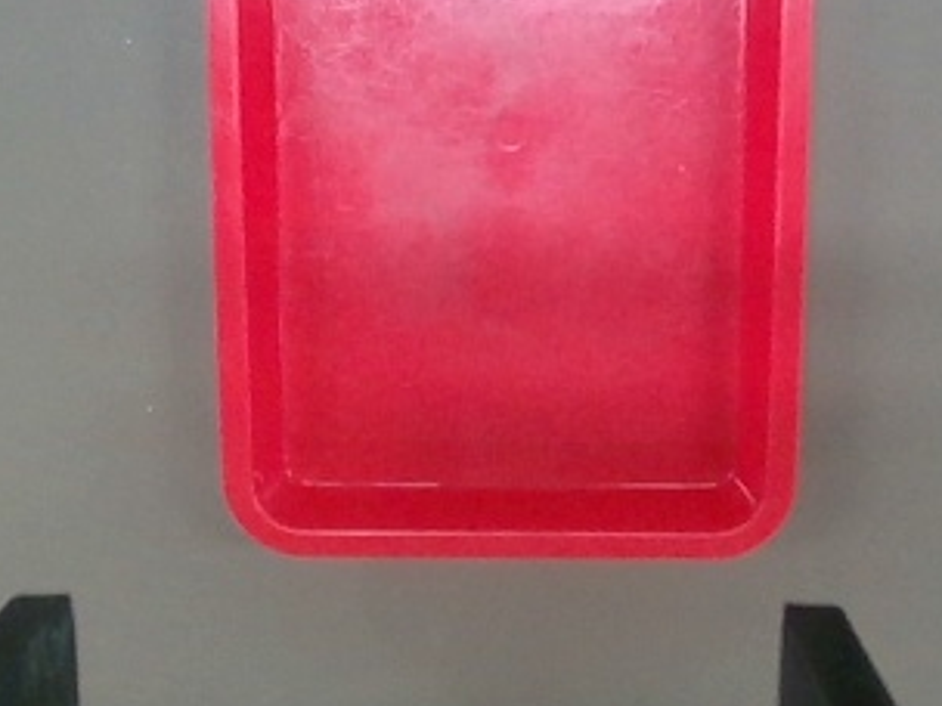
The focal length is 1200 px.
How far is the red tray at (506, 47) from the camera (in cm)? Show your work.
Actual size: about 26.3 cm
Edges: (215, 188), (804, 188)
Apparent size = 804 - 215 = 589 px
Depth = focal length * actual size / apparent size = 1200 * 26.3 / 589 = 53.6 cm
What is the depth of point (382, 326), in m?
0.571
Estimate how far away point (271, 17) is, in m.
0.552
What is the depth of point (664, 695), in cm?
59.5
